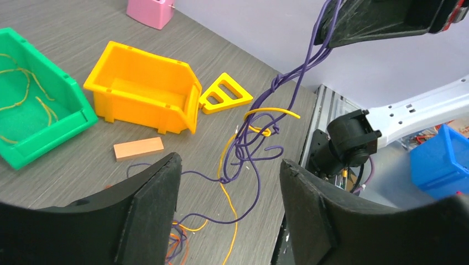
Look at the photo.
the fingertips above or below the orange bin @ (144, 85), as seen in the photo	Below
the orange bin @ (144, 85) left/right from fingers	Left: 0.18 m
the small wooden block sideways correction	Left: 0.16 m
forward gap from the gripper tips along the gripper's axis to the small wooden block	0.15 m
